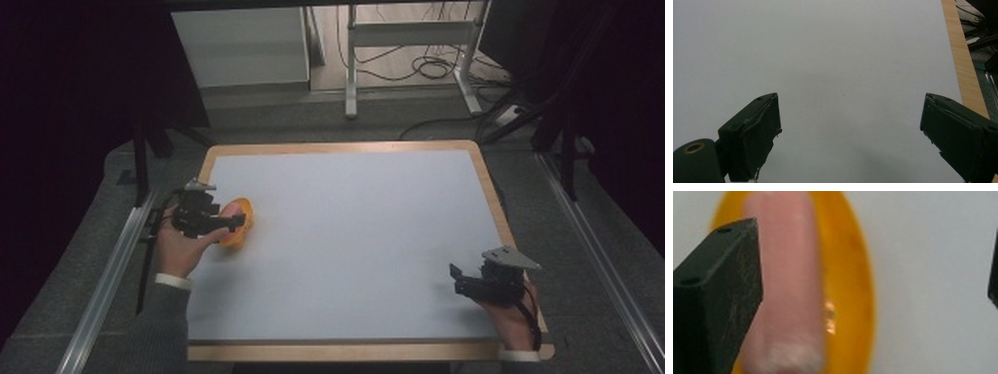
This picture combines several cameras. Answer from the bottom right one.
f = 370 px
> does the small orange oval dish at [848, 261] exceed 3.1 inches in distance from the camera
1. No
2. Yes
2
> In this image, which is closer: the spot at [701, 330] or the spot at [889, 361]?
1. the spot at [701, 330]
2. the spot at [889, 361]
1
> If I'm looking through this camera, how far away is the spot at [985, 330]?
1. 39.9 inches
2. 8.4 inches
3. 18.3 inches
2
> Estimate the depth separation of the spot at [966, 207] relative to the spot at [868, 299].
1. 1.0 inches
2. 3.0 inches
3. 1.7 inches
2
